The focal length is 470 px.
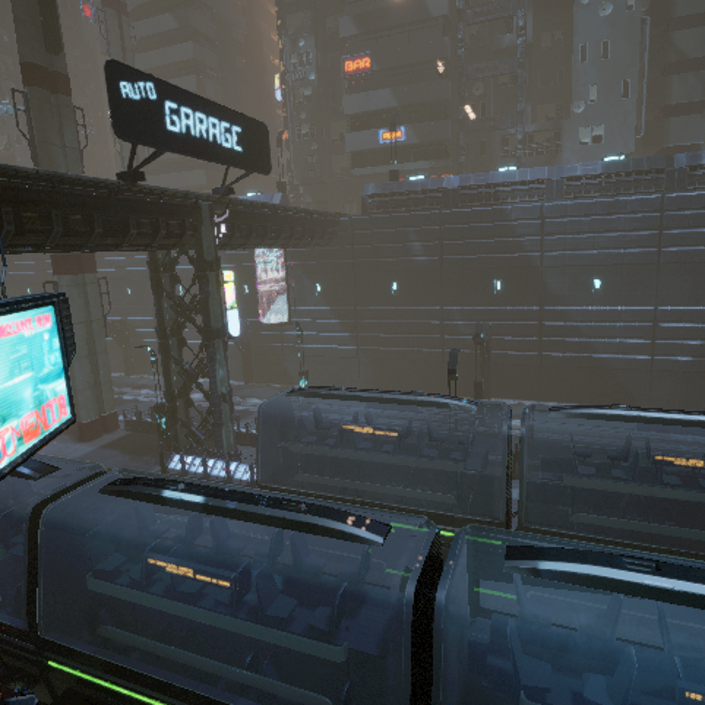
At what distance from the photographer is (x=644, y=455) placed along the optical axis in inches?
527

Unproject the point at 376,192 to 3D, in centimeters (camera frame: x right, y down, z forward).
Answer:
(164, -1061, 3039)

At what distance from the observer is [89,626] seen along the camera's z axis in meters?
11.2

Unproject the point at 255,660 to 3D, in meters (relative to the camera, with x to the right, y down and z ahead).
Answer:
(-1.83, 5.83, 9.24)

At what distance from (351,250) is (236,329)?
12.0 metres

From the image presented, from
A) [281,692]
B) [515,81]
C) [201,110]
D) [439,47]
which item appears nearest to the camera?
[281,692]

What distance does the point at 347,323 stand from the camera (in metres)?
32.6

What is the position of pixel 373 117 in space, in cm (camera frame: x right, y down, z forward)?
(184, -1980, 3849)

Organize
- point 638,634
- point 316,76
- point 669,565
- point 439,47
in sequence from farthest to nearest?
point 316,76, point 439,47, point 638,634, point 669,565

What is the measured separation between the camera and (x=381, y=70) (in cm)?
3742

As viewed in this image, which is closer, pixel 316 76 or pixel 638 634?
pixel 638 634

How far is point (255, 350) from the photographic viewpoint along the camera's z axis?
36093mm

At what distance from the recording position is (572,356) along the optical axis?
1080 inches

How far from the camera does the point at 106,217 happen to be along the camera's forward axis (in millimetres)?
15822

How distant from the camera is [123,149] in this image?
40180 millimetres

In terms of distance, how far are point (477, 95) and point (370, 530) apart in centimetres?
3945

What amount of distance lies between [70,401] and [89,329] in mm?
23462

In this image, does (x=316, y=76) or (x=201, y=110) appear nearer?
(x=201, y=110)

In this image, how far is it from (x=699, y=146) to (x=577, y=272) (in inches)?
749

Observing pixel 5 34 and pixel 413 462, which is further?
pixel 5 34

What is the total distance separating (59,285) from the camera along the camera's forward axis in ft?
80.4

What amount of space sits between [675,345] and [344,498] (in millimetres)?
21530

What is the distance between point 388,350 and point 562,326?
36.4 ft
